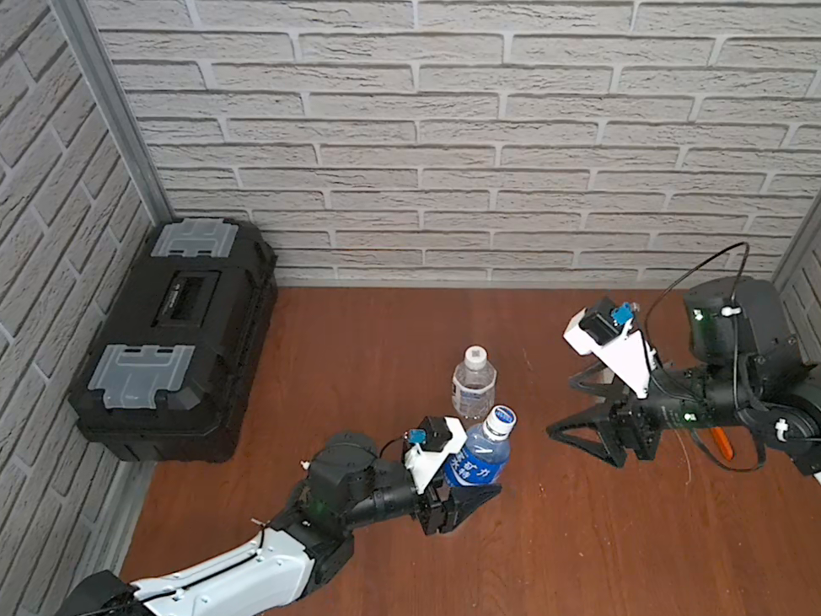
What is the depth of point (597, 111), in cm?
98.4
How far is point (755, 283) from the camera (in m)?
0.486
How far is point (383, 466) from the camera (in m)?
0.636
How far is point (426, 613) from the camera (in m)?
0.836
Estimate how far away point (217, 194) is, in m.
1.108
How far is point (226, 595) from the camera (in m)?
0.514
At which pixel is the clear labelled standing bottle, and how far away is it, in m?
(474, 387), 0.871 m
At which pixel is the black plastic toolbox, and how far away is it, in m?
(169, 372), 0.870 m
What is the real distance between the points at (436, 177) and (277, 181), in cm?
28.2
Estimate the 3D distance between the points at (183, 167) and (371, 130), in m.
0.342
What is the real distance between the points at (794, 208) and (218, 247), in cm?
103.2
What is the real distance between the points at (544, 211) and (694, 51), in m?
0.353
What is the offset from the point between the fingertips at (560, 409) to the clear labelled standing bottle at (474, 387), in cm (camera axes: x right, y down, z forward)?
-8.2, -0.7, 23.1
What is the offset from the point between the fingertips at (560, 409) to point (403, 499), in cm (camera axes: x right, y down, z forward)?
-17.0, 11.1, 6.4
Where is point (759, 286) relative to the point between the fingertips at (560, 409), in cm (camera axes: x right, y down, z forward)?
12.8, -11.2, -16.4
